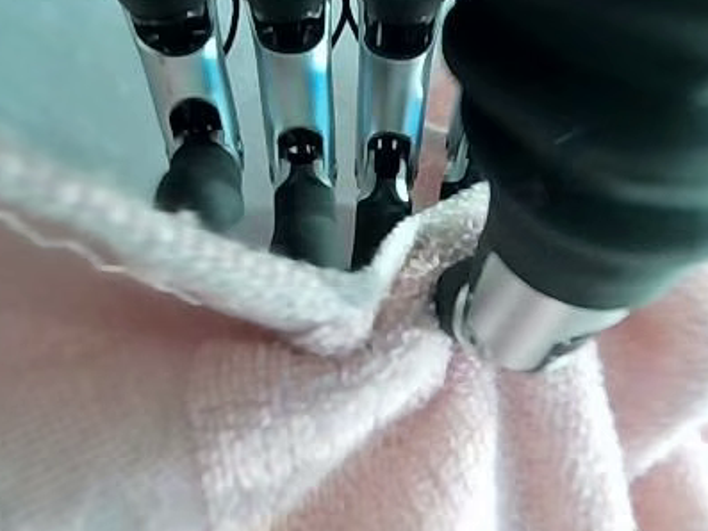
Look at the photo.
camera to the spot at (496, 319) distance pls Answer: I'd estimate 10 cm.
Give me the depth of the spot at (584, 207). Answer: Its depth is about 7 cm.
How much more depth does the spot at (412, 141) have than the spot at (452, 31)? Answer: Looks like 8 cm.
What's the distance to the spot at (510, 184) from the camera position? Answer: I'd say 7 cm.
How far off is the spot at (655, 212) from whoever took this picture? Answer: Depth: 6 cm.
